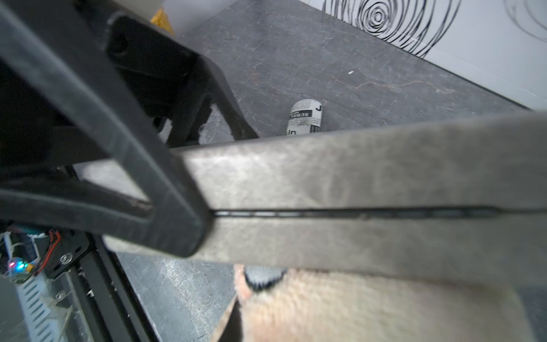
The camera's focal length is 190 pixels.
[INFO] the spot at pixel (356, 94) depth value: 41.2 cm
[INFO] estimated depth of the spot at pixel (400, 104): 39.2 cm
[INFO] the spot at pixel (357, 51) distance from lens: 46.5 cm
[INFO] the spot at pixel (145, 295) z-depth: 28.9 cm
[INFO] estimated depth of the spot at pixel (191, 109): 12.3 cm
[INFO] d(the spot at pixel (145, 295), the spot at pixel (191, 109)): 30.4 cm
[INFO] camera-to-spot at pixel (239, 37) distance: 52.2 cm
[INFO] spatial distance the spot at pixel (400, 104) to the spot at pixel (86, 283): 64.0 cm
